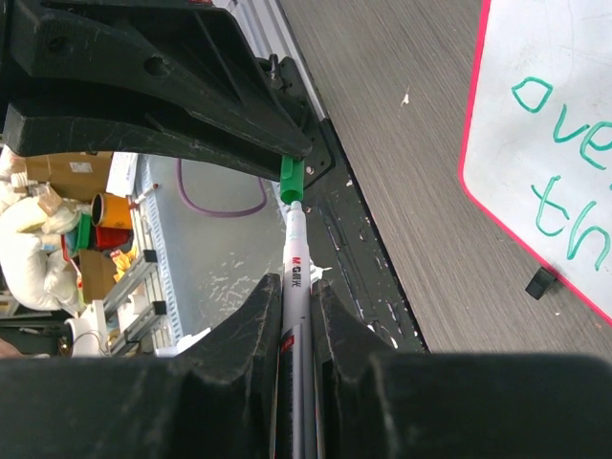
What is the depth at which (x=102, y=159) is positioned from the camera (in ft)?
9.680

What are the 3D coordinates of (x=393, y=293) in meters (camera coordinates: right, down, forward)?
(0.098, 0.071, 0.462)

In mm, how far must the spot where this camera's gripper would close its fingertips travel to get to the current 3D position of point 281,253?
449

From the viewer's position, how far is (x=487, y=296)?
389mm

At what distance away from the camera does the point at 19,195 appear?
284.0cm

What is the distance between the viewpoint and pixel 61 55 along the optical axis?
0.440 ft

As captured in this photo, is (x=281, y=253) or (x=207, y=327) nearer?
(x=281, y=253)

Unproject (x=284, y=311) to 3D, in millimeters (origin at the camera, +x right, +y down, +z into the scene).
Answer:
(-7, 26, 131)

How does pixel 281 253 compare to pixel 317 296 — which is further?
pixel 281 253

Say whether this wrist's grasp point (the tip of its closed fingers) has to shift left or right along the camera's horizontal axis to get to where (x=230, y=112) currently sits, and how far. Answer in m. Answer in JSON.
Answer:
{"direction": "left", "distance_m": 0.029}

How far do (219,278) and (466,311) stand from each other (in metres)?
0.429

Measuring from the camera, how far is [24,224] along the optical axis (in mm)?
2796

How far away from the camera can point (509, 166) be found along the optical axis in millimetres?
315

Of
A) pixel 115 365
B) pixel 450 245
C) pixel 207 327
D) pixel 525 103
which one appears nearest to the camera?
pixel 115 365

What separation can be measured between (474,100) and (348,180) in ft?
0.725

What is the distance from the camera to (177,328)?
79.5 centimetres

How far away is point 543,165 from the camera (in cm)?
28.3

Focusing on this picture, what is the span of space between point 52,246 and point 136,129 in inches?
125.70

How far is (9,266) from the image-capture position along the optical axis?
2760 mm

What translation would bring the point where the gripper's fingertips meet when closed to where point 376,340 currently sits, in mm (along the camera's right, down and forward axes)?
(18, 3, -64)

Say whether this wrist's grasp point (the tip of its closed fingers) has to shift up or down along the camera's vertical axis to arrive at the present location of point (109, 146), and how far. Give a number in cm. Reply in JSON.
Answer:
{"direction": "up", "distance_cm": 5.5}

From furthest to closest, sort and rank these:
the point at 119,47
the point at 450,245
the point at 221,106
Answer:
the point at 450,245 > the point at 221,106 > the point at 119,47

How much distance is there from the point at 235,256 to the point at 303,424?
59.2 centimetres

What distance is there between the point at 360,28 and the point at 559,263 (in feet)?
1.220

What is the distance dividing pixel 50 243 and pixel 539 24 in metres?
3.253

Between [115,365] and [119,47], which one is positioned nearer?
[115,365]

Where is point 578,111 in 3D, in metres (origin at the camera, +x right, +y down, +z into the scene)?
(0.157, -0.068, 0.238)
